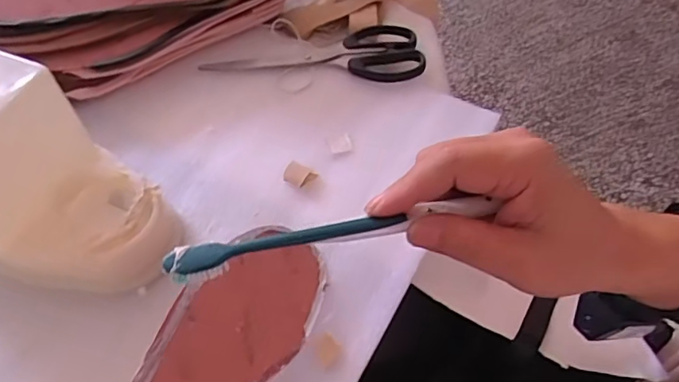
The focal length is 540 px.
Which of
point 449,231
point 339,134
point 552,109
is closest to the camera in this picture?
point 449,231

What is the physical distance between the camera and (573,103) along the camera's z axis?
1416 mm

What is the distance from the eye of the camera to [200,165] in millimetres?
434

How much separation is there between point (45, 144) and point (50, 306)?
10.8 cm

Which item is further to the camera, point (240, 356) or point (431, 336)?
point (431, 336)

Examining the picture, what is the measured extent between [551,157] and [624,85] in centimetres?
137.5

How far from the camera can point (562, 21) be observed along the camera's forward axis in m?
1.59

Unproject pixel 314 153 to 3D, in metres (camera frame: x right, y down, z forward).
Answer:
(-0.020, -0.030, 0.436)

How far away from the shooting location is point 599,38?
1564mm

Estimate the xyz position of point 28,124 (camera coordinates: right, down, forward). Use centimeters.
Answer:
(-18.9, -4.0, 33.1)

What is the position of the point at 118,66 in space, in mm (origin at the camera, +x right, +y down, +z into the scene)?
(-191, -107, 470)

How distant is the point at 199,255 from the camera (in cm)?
26.5

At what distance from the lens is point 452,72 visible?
149.0 cm

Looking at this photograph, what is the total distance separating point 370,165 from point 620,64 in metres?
1.33

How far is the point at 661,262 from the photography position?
1.012 feet

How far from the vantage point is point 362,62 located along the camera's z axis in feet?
1.62

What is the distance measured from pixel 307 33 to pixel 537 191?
12.82 inches

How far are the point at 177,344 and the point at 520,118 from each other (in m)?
1.28

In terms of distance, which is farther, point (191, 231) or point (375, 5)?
point (375, 5)

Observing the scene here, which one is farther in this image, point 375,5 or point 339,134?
point 375,5

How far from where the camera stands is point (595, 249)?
28.4 centimetres

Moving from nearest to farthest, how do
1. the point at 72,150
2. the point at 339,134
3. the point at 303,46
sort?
the point at 72,150 < the point at 339,134 < the point at 303,46

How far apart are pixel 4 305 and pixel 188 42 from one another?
0.26 meters
